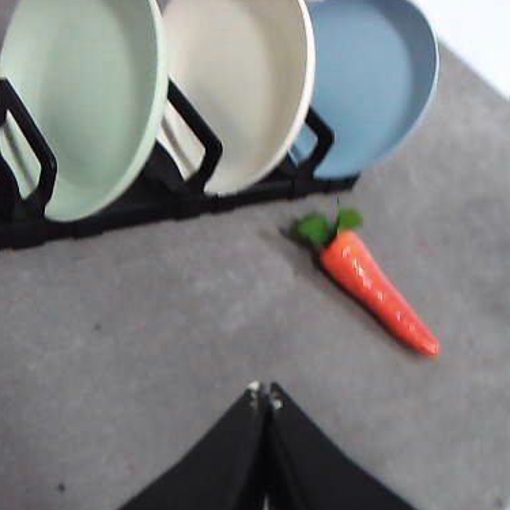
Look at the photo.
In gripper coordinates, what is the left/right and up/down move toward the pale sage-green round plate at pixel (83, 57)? It's 14.3 cm to the left and 6.5 cm up in the gripper's frame.
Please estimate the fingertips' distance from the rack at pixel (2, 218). 39.1 cm, roughly.
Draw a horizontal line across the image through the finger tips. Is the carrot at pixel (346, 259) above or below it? In the image, the carrot at pixel (346, 259) is above the finger tips.
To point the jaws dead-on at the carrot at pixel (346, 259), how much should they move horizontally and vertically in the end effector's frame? In the tool frame, pointing the fingers straight at the carrot at pixel (346, 259) calls for a shift of 7.2 cm to the right and 10.1 cm down.
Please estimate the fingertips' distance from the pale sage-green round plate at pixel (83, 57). 43.5 cm, roughly.
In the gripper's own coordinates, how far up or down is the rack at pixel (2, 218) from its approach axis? The up/down offset of the rack at pixel (2, 218) from the tool axis, in the end effector's frame, is 4.7 cm down.
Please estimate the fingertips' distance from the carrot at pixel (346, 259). 41.7 cm, roughly.
